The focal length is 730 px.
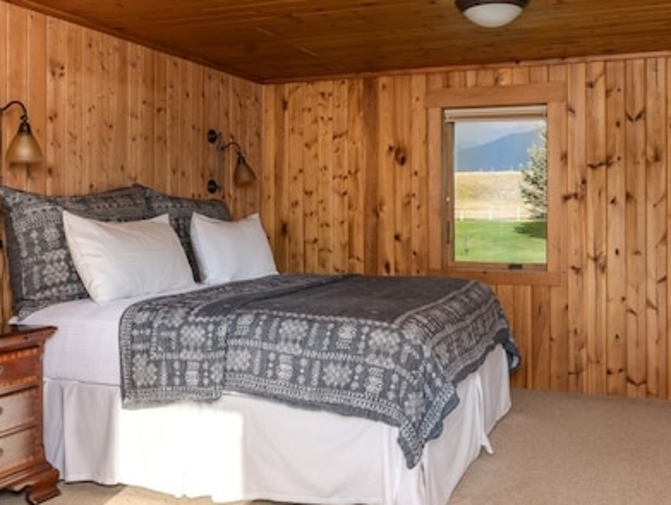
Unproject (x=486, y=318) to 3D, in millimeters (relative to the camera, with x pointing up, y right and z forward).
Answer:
(-334, 771, 3743)

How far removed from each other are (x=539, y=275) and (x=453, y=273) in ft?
1.97

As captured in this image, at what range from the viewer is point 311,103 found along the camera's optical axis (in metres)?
5.42

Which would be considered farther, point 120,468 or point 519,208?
point 519,208

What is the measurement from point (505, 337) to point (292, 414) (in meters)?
1.68

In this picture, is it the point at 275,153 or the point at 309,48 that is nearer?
the point at 309,48

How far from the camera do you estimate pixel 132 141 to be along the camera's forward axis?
4.19m

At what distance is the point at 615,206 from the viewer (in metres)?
4.64

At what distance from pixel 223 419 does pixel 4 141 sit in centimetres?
163

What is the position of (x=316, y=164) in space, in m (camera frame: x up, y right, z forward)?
(0.66, -0.14, 5.42)

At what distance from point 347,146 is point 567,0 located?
2209 mm

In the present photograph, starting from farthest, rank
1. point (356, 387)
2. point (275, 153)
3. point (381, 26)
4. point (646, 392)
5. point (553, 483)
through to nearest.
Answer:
point (275, 153)
point (646, 392)
point (381, 26)
point (553, 483)
point (356, 387)

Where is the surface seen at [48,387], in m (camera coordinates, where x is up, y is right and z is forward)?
(-0.58, -1.24, 3.27)

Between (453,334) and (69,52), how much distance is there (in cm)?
239

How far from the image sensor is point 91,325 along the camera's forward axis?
123 inches

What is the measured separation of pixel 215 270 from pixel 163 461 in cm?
116

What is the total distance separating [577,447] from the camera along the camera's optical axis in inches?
143

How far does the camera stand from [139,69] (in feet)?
13.9

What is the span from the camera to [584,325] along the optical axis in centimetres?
474

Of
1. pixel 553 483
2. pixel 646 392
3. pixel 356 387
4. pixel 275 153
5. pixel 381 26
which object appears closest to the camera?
pixel 356 387

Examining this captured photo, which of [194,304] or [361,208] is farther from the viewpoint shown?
[361,208]

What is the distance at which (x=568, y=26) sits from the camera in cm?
387

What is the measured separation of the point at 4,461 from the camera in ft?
9.40
